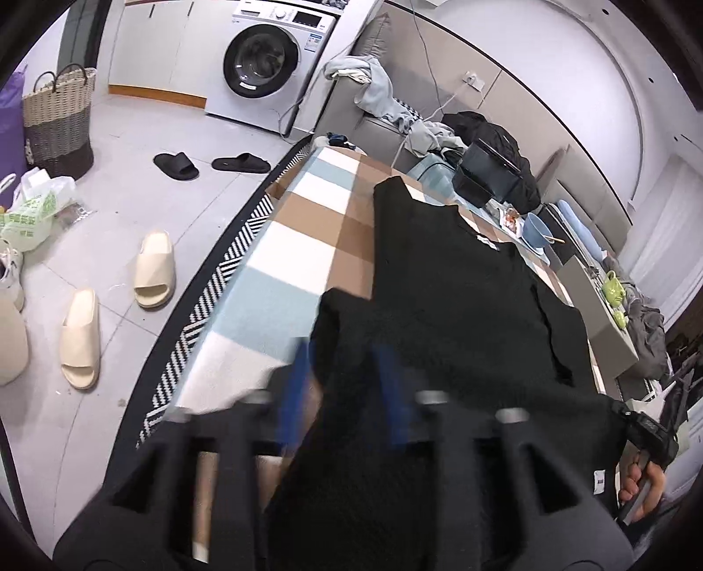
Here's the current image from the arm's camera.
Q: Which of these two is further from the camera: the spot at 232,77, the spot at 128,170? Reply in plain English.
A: That's the spot at 232,77.
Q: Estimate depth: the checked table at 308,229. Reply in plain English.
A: That's 27.6 cm.
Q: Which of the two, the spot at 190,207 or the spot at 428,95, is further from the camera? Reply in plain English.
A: I'd go with the spot at 428,95.
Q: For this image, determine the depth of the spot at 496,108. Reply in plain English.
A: Approximately 197.3 cm.
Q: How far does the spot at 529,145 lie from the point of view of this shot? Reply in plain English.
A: It's about 212.1 cm away.
